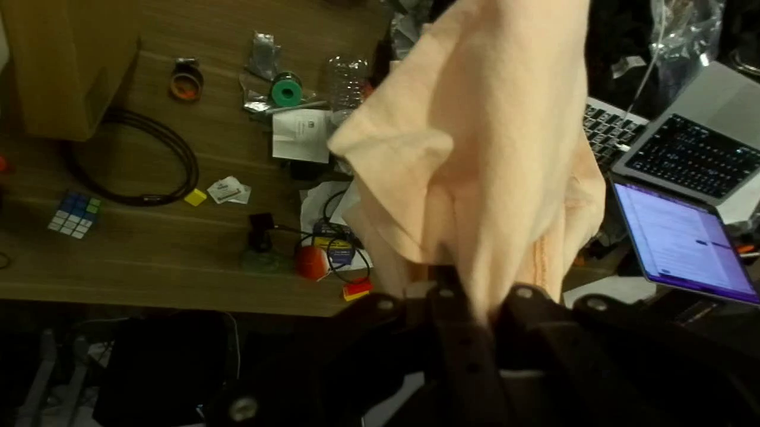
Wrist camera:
Looking from the camera, should the label 'the open laptop is on the right of the red ball' be rejected?
Answer:
no
After swapping the red ball with the open laptop, is the red ball on the left or right side of the open laptop, as seen by the camera?
Answer:
right
